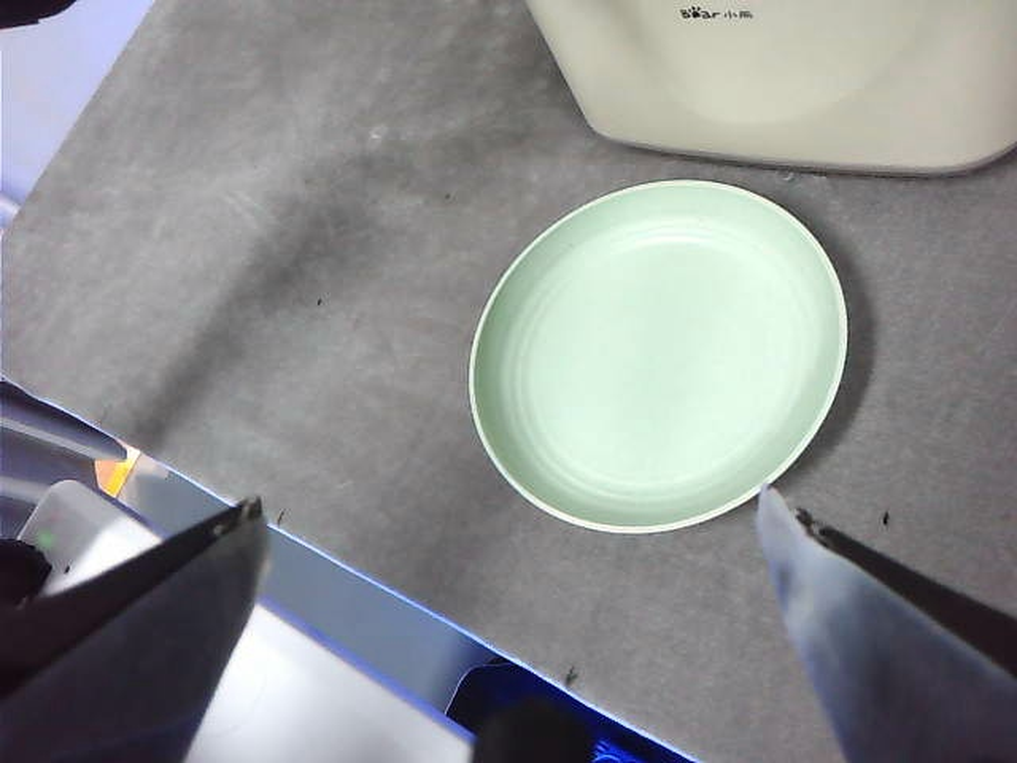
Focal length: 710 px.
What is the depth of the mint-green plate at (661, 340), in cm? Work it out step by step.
Physical size ≈ 19.5 cm
Edge pixels: (483, 444), (832, 270)
Apparent size = √((832 - 483)² + (444 - 270)²) = 390 px
Distance from the camera = focal length × physical size / apparent size = 710 × 19.5 / 390 = 35.5 cm
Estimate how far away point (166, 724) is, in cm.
9.8
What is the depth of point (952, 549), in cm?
30.2
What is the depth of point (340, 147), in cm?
57.3
